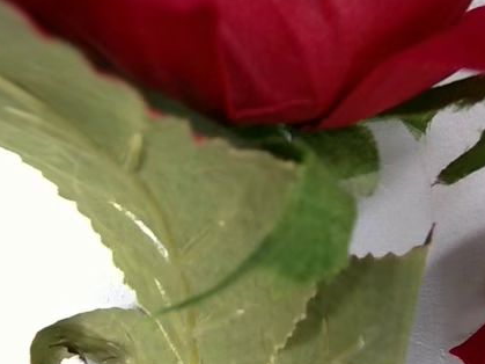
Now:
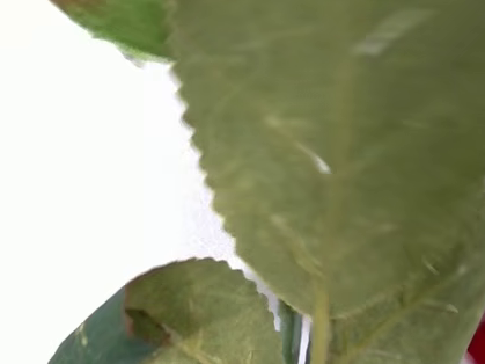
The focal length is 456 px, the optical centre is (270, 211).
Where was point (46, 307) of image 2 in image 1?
out of view
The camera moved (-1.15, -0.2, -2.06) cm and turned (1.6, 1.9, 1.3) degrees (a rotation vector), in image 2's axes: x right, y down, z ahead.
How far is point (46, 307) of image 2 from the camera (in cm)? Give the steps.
In image 1: out of view, so can't triangulate
Estimated depth ≈ 11.4 cm
